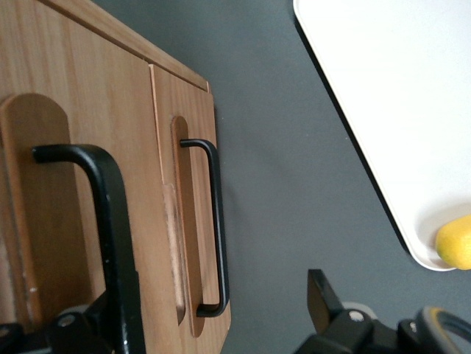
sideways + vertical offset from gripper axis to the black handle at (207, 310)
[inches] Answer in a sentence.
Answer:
The sideways and vertical offset from the gripper's axis to the black handle at (207, 310) is 0.8 in to the left and 3.4 in down.
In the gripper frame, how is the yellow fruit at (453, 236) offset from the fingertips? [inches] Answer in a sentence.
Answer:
In the end effector's own frame, reaching the yellow fruit at (453, 236) takes a move of 9.4 in to the right, 1.1 in down and 5.7 in forward.
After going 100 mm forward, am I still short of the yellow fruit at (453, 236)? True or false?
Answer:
true
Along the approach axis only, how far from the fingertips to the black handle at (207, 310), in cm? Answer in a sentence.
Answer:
In the pointing direction, the distance still to close between the jaws and the black handle at (207, 310) is 10.3 cm.
